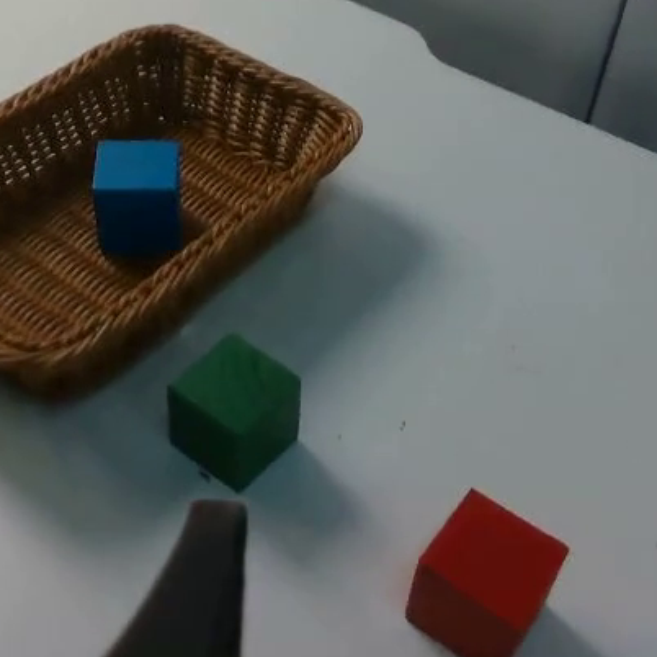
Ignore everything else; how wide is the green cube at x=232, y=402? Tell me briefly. Just about 2.8 inches.
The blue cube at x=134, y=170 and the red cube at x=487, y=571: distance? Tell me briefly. approx 12.1 inches
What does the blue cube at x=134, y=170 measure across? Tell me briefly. Roughly 2.0 inches.
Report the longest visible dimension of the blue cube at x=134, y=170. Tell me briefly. It measures roughly 2.8 inches.
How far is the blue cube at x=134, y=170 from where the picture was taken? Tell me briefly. 23.5 inches or so.
